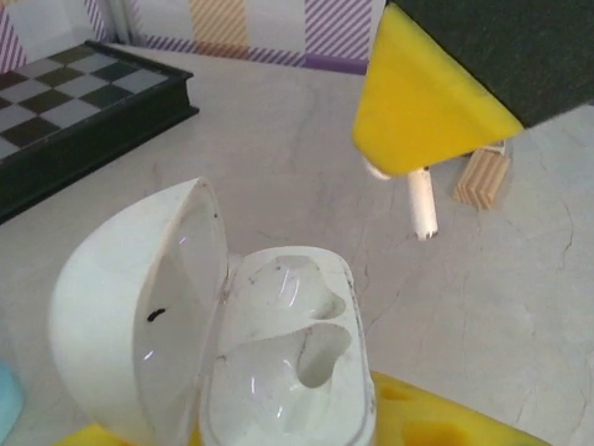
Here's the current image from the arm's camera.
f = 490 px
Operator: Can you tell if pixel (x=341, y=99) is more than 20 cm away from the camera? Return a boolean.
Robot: true
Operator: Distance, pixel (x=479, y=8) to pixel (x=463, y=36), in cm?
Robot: 0.5 cm
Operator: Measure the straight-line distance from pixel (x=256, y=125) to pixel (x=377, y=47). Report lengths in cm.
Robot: 40.0 cm
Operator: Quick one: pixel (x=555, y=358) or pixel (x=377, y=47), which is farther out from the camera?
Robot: pixel (x=555, y=358)
